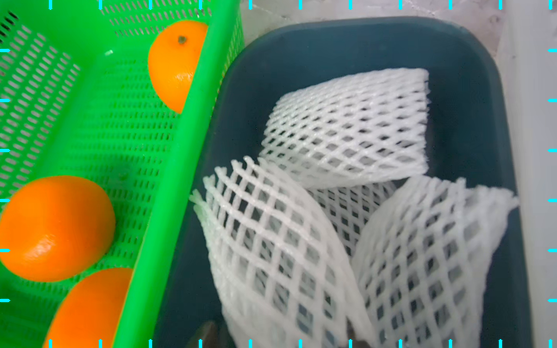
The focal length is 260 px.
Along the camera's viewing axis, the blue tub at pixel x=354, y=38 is 18.3 centimetres out.
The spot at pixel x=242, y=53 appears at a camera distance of 18.7 centimetres.
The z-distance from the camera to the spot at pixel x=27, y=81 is 26.5 centimetres.
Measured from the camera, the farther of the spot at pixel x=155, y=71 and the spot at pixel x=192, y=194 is the spot at pixel x=155, y=71.
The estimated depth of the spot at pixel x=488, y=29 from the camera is 23.3 centimetres.
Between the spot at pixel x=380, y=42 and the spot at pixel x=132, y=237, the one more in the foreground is the spot at pixel x=380, y=42.
